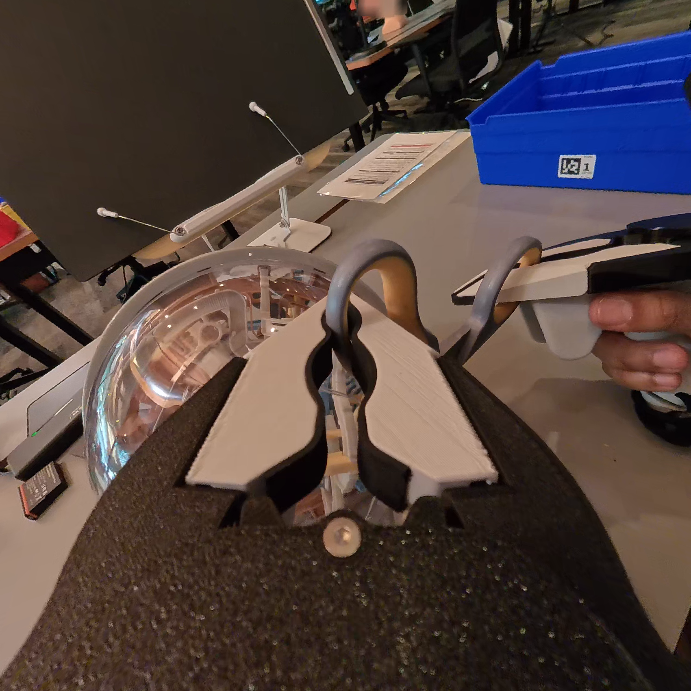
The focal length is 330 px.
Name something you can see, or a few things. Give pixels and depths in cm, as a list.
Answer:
- blue bin (588, 115): 35.5 cm
- grey table (605, 491): 22.2 cm
- small black pack (43, 487): 38.0 cm
- grey box (52, 436): 42.0 cm
- black roll (668, 415): 20.9 cm
- white stand (292, 231): 62.1 cm

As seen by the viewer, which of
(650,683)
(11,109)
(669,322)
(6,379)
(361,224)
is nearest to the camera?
(650,683)

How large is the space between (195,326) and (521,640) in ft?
0.53

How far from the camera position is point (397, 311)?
0.13m

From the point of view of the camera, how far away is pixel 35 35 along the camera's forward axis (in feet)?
1.10

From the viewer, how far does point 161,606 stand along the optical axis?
0.05 metres

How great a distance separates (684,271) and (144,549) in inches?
8.58

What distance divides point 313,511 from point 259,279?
12.1 centimetres

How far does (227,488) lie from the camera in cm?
6.4

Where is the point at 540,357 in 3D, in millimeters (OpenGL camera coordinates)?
(176, -9, -297)

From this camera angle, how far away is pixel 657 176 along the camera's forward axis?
36.2 cm

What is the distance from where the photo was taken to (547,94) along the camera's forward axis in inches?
20.67

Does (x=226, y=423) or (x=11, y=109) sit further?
(x=11, y=109)

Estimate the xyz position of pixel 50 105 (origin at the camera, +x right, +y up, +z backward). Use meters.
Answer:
(-0.335, 0.274, -0.354)

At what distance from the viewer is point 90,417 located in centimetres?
15.2

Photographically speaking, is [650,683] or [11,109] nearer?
[650,683]

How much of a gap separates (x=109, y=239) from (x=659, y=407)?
0.56 metres

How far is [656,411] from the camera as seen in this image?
214 mm
